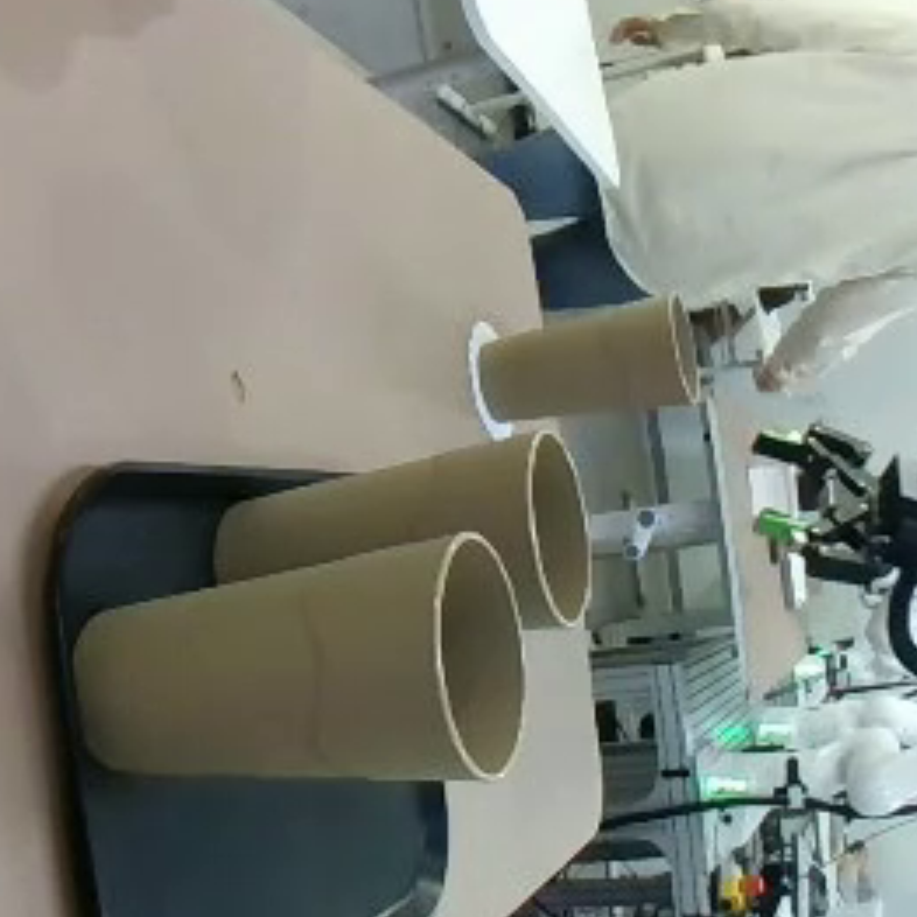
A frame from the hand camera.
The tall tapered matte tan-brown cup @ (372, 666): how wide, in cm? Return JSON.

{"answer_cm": 7.1}

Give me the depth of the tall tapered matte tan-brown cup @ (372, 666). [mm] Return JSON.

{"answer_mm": 410}

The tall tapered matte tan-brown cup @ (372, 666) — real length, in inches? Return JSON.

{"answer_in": 6.7}

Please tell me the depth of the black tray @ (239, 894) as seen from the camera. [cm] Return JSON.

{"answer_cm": 57.0}

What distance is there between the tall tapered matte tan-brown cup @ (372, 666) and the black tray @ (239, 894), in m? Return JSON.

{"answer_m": 0.208}

